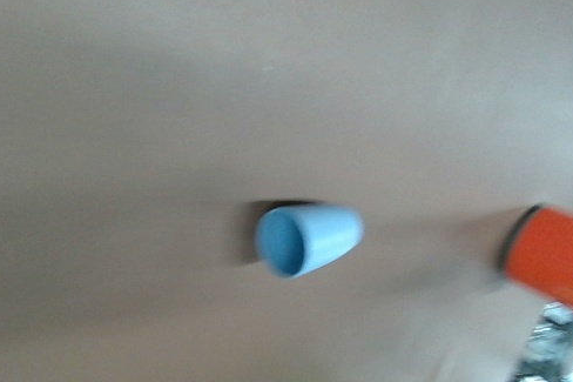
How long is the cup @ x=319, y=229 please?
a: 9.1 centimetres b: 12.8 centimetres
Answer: b: 12.8 centimetres
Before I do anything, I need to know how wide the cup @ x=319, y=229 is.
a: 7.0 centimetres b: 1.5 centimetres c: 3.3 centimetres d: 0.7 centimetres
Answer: a: 7.0 centimetres
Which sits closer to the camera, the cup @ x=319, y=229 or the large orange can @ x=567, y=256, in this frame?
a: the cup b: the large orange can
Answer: a: the cup
